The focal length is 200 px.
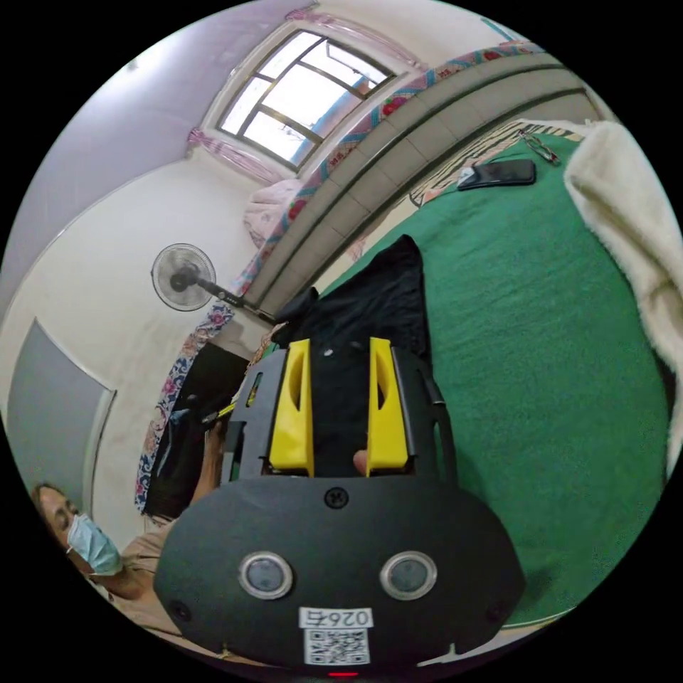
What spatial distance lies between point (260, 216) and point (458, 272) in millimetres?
2565

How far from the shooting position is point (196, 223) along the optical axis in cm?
177.0

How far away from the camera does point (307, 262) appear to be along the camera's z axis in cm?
139.0

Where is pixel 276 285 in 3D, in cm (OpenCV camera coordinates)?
(-57.2, -50.5, 159.0)

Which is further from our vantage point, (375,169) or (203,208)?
(203,208)

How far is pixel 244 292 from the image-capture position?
166.7 centimetres

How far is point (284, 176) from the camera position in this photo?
221.6cm

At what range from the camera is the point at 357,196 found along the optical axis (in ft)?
3.176

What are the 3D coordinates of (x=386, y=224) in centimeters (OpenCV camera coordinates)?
(15.6, -43.6, 63.4)

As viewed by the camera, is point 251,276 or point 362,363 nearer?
point 362,363

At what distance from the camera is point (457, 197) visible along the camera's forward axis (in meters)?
0.353

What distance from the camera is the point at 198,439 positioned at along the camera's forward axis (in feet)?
2.349

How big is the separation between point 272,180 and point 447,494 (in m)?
3.455

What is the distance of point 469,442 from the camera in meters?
0.178

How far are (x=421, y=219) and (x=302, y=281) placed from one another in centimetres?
124.6

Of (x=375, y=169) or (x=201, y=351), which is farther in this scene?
(x=201, y=351)

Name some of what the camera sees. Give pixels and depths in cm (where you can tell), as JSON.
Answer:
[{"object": "green cover", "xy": [541, 342]}, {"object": "fan", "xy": [182, 275], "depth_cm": 103.6}, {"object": "cream fleece cloth", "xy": [632, 213]}, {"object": "phone", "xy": [498, 171]}, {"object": "jacket", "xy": [376, 299], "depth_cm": 44.2}]

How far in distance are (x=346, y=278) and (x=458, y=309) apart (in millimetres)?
448
